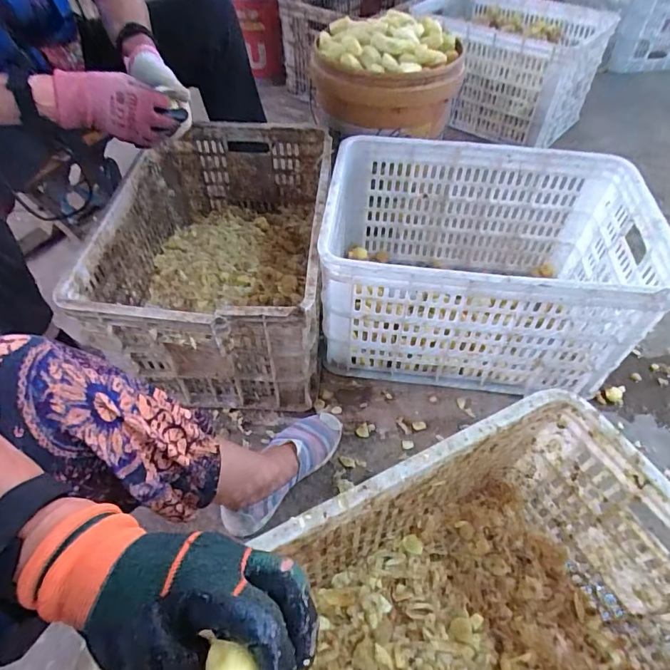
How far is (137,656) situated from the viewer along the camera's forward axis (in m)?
0.231

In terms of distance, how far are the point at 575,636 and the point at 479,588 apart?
118 millimetres

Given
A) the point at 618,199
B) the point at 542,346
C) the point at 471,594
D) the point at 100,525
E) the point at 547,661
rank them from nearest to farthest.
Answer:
the point at 100,525 → the point at 547,661 → the point at 471,594 → the point at 542,346 → the point at 618,199

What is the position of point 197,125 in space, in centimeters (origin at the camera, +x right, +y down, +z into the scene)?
(-27.3, -41.5, 89.1)

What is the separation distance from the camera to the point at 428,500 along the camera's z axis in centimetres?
53.4

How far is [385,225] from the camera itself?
99.5 centimetres

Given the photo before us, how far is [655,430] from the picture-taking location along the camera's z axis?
0.790 meters

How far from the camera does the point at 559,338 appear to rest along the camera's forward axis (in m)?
0.703

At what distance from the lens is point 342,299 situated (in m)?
0.686

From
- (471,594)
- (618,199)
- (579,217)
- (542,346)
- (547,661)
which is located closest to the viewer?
(547,661)

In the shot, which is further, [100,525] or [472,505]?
[472,505]

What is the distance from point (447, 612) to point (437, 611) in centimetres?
1.2

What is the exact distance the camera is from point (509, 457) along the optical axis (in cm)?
59.1

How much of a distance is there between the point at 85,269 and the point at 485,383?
68.3 centimetres

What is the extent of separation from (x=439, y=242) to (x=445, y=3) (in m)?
1.228

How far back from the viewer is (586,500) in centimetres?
52.6

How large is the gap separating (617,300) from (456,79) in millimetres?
532

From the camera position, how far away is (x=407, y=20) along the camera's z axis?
3.059 ft

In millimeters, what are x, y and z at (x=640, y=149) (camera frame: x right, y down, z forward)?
(918, -558, 1356)

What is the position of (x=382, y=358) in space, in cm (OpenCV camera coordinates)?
(8.4, 4.1, 79.8)

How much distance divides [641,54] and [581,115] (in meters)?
0.621

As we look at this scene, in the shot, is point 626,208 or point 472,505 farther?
point 626,208

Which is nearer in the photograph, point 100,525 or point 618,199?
point 100,525
